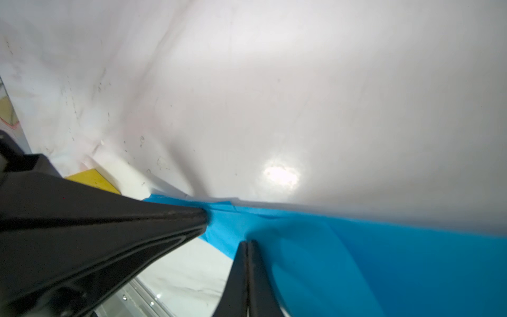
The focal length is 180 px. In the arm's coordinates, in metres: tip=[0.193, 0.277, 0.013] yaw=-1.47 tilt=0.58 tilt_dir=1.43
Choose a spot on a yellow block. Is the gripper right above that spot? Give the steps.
Yellow block: at (92, 178)
Where the gripper would land: (249, 245)
Gap right in the image ≈ -0.188 m
Gap up in the image ≈ -0.008 m (as if seen from straight overhead; perspective puts the point's pixel above the landing spot)
Image right, in the arm's axes = (cos(yaw), sin(yaw)) = (cos(-1.47), sin(-1.47)) = (0.101, -0.995)
Image up, in the arm's axes = (-sin(yaw), cos(yaw)) = (0.995, 0.101)
Move = gap right × image right + gap up × image up = -0.188 × (0.101, -0.995) + (-0.008) × (0.995, 0.101) = (-0.027, 0.186) m
New position = tip + move = (0.193, 0.277) + (-0.027, 0.186) = (0.166, 0.463) m
Distance to move = √((-0.027)² + 0.186²) = 0.188 m
Lined up (within 0.02 m)? 0.188 ≥ 0.02, so no
